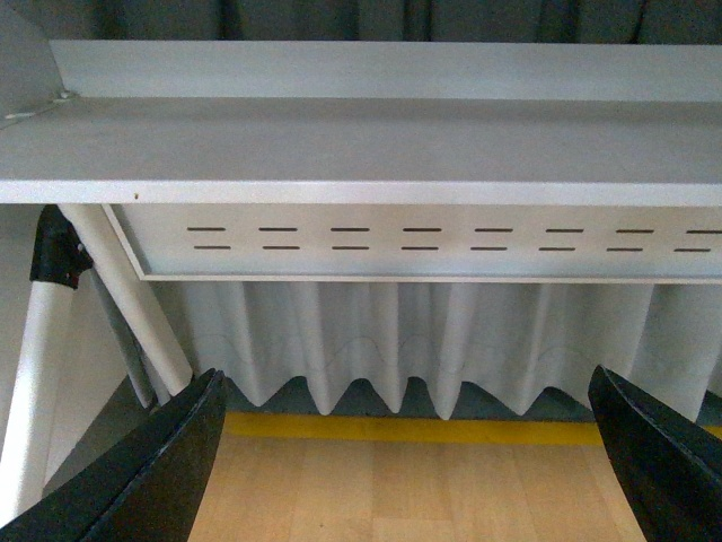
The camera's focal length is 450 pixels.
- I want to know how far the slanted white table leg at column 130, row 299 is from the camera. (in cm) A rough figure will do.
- 58cm
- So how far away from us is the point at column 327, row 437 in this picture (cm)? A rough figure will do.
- 81cm
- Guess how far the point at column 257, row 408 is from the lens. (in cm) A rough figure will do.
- 85cm
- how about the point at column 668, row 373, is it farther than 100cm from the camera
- No
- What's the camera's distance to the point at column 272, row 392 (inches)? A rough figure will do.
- 32in
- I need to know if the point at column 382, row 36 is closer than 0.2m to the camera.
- No
